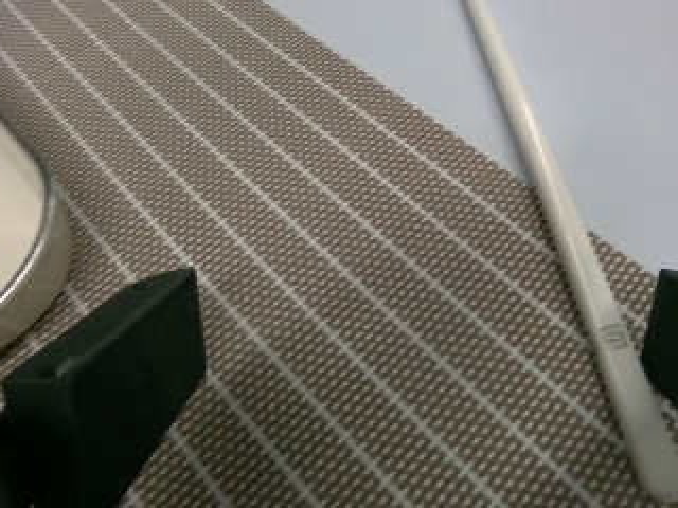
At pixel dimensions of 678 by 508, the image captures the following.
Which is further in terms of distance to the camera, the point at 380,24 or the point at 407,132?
the point at 380,24

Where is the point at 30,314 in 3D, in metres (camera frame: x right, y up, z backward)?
(-0.070, -0.014, -0.111)

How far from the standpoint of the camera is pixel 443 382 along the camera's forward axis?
0.098 metres

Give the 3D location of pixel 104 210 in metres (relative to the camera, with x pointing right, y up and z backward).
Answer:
(-0.063, 0.012, -0.131)

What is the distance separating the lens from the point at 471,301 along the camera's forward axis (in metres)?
0.106

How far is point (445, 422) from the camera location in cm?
9.5

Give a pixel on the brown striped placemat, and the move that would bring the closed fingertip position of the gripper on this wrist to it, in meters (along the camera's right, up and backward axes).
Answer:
[357,318], offset (-0.016, -0.008, 0.005)

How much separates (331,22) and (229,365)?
11.7 cm

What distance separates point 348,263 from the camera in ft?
0.374

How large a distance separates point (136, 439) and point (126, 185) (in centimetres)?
8.4

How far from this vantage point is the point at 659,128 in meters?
0.122

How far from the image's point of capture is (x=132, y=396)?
0.070 m

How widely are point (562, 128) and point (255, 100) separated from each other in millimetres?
91

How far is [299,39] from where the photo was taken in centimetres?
15.3

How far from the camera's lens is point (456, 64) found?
141 millimetres

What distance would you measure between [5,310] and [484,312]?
0.102 meters

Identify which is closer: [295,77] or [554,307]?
[554,307]

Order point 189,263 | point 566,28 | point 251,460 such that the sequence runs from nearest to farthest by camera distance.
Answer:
point 251,460
point 189,263
point 566,28
